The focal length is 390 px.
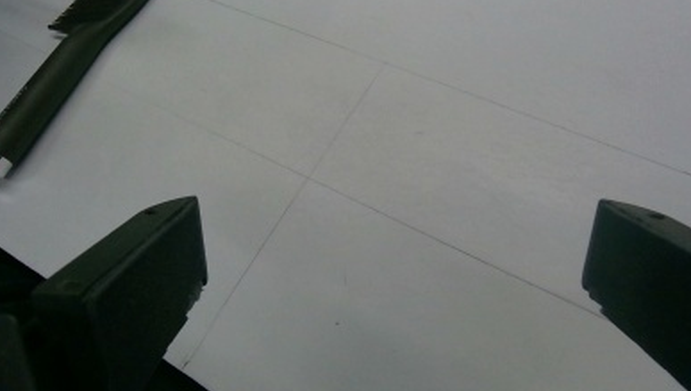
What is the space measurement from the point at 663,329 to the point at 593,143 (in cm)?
16.9

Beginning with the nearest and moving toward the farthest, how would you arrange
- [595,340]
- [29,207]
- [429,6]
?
[595,340], [29,207], [429,6]

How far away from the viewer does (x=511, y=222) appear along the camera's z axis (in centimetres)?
19.3

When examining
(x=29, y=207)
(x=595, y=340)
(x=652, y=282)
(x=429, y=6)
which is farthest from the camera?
(x=429, y=6)

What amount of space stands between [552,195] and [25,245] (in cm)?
27.7

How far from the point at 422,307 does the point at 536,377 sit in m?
0.055

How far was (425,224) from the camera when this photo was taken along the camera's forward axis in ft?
0.644

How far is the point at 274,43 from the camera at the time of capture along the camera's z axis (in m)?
0.257

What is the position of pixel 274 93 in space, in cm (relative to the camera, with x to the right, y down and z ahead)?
(-4.4, -6.3, 23.9)

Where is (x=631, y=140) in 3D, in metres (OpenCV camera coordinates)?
(0.158, -0.031, 0.209)

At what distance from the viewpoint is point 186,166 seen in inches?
8.70

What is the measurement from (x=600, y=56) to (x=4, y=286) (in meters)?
0.356

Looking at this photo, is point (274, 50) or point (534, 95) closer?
point (534, 95)

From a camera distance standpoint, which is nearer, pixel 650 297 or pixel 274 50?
pixel 650 297

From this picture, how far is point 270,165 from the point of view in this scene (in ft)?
0.714

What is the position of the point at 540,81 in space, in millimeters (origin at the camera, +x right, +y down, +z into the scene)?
(118, -69, 229)

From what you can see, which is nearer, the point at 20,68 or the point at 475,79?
the point at 475,79

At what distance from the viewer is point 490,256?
0.187 m

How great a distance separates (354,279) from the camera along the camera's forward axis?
187mm

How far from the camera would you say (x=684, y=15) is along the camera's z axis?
24.4 cm

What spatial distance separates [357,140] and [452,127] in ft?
0.179

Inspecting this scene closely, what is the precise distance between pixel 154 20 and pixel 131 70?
0.047m

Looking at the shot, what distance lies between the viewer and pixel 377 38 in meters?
0.253
